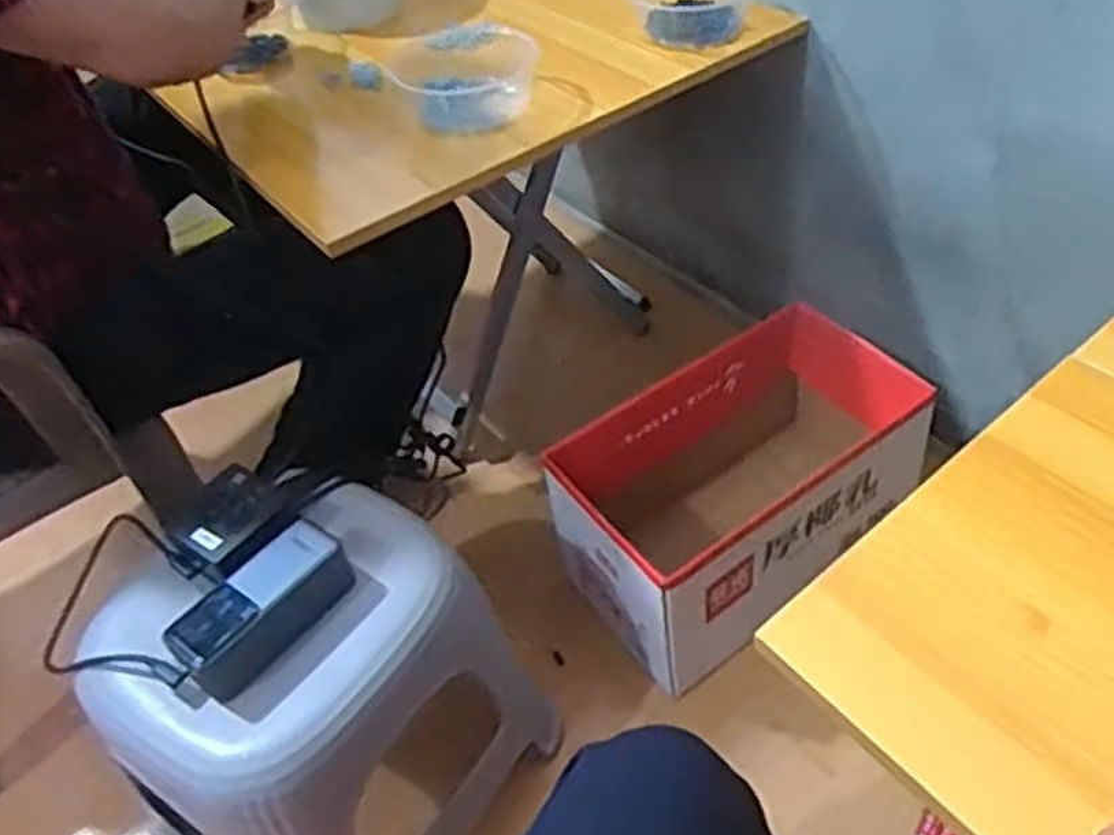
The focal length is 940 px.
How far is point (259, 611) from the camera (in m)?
0.693
